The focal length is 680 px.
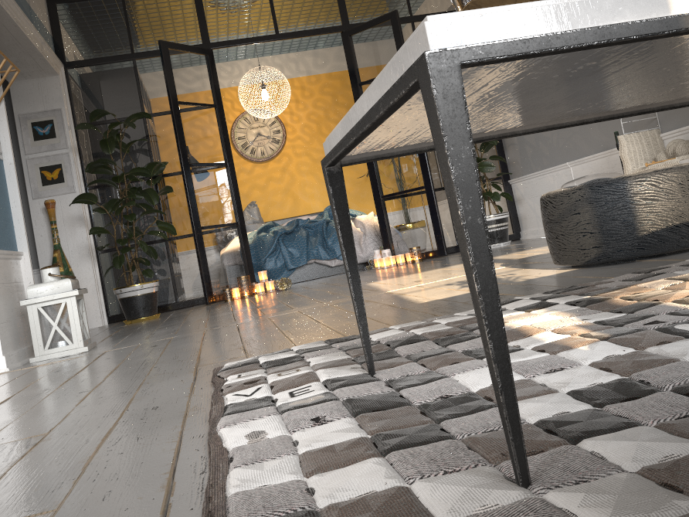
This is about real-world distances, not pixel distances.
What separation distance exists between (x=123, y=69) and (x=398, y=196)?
9.14 ft

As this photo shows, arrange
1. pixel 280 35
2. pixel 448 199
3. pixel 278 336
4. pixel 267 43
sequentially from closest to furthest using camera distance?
pixel 448 199
pixel 278 336
pixel 280 35
pixel 267 43

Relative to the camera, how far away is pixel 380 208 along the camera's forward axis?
21.4 ft

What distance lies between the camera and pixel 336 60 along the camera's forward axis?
9.19 metres

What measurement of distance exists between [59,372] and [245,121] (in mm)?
6517

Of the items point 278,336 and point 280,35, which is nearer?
point 278,336

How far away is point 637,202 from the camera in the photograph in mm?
2647

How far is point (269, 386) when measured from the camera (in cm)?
147

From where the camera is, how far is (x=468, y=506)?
0.69m

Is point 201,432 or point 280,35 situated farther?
point 280,35

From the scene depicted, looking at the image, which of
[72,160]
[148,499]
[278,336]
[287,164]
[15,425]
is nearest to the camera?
[148,499]

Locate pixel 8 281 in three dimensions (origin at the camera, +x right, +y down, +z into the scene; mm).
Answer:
(-1763, 120, 3589)

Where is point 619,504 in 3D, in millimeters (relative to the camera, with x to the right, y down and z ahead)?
(242, 216, 625)

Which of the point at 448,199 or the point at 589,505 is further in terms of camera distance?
the point at 448,199

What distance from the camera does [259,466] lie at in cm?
93

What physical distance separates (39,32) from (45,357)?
2910 millimetres

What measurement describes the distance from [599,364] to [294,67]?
8.48 m

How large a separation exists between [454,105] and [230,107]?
338 inches

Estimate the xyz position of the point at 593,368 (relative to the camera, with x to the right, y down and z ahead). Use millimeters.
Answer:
(401, 176, 1123)

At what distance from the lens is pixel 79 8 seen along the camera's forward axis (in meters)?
6.06

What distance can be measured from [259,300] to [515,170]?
2976mm

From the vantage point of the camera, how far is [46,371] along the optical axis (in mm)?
2980

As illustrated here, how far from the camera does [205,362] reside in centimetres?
225
